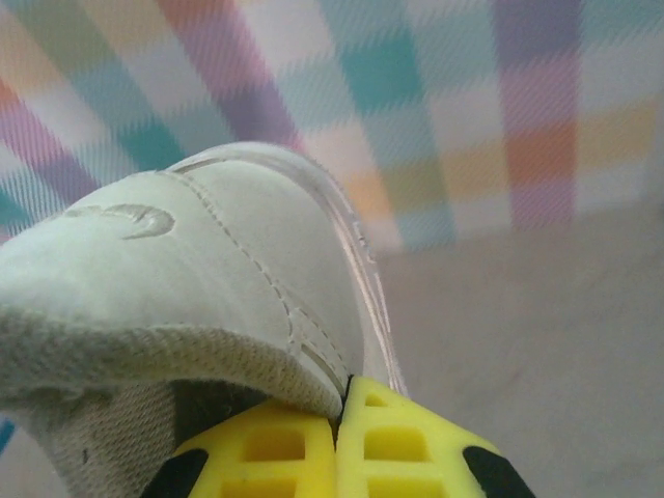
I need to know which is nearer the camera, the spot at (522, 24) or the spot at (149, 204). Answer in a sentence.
Of the two, the spot at (522, 24) and the spot at (149, 204), the one nearest the camera is the spot at (149, 204).
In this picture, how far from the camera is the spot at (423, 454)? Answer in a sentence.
The range from the camera to the spot at (423, 454) is 6.7 cm.
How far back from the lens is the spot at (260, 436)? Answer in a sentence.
The spot at (260, 436) lies at roughly 7.1 cm from the camera.
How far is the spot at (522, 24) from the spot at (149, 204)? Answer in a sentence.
The segment joining the spot at (522, 24) and the spot at (149, 204) has a length of 50.4 cm.
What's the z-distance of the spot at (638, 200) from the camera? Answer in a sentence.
From the look of it, the spot at (638, 200) is 59.1 cm from the camera.
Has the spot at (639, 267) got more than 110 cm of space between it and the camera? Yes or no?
no
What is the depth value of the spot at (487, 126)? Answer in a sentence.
From the lens, the spot at (487, 126) is about 53.4 cm away.
